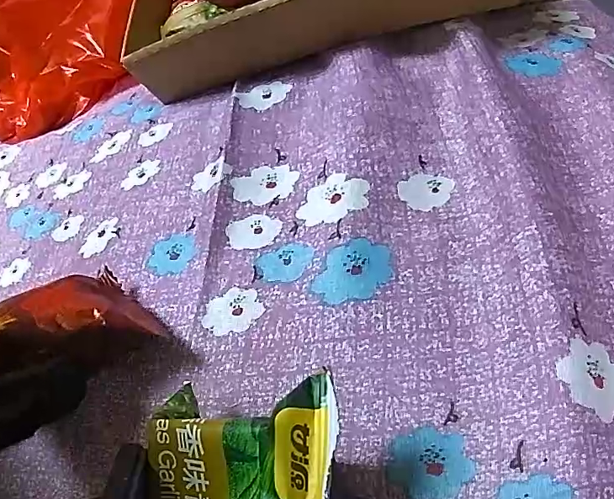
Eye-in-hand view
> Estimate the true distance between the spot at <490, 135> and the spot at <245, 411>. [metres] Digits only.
0.129
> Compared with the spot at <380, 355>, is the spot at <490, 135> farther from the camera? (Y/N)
Y
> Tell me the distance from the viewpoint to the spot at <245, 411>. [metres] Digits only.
0.140
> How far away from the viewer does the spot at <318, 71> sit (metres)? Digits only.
0.240
